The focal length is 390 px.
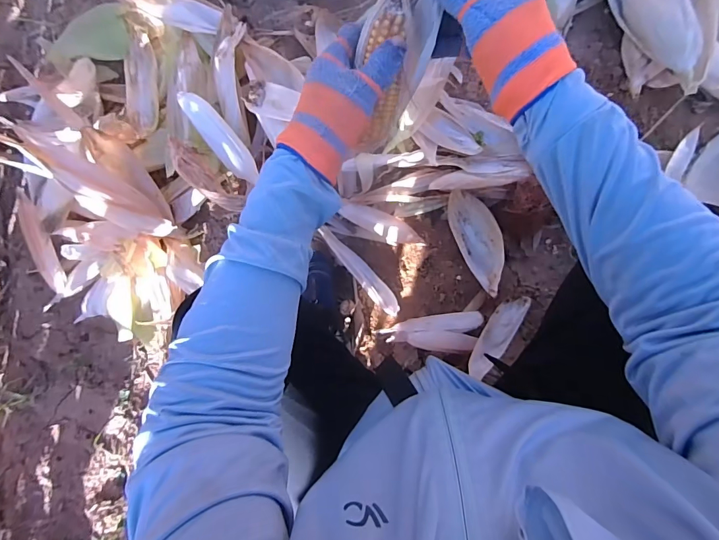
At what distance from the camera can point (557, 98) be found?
0.27 metres

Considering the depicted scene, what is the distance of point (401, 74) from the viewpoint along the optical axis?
332mm

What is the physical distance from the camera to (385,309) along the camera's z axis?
795mm

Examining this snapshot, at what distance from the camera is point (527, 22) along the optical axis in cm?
27.3

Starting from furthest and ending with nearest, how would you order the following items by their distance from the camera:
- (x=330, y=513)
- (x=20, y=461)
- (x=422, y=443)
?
(x=20, y=461) → (x=422, y=443) → (x=330, y=513)

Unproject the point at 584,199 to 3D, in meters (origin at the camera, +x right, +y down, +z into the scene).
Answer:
(0.166, -0.052, 0.289)

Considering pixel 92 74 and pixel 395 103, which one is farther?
pixel 92 74

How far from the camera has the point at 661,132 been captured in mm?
722

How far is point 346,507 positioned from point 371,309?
0.56 m

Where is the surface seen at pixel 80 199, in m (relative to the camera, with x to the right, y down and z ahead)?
(-0.445, -0.113, 0.628)

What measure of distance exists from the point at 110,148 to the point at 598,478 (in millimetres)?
797

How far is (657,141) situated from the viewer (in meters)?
0.72

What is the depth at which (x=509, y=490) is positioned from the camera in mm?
240

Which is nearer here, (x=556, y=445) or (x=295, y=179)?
(x=556, y=445)

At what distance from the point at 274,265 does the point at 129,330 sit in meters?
0.61

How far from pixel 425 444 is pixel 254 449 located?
4.88 inches

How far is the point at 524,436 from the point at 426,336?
1.613 feet

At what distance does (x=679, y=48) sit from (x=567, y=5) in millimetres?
188

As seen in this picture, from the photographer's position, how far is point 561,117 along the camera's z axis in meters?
0.27

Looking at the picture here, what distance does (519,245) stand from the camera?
753mm

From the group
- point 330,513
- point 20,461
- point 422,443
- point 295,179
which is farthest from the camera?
point 20,461

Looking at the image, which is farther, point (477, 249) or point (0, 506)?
point (0, 506)

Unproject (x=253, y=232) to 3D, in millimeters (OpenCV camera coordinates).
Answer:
(-85, -30, 314)
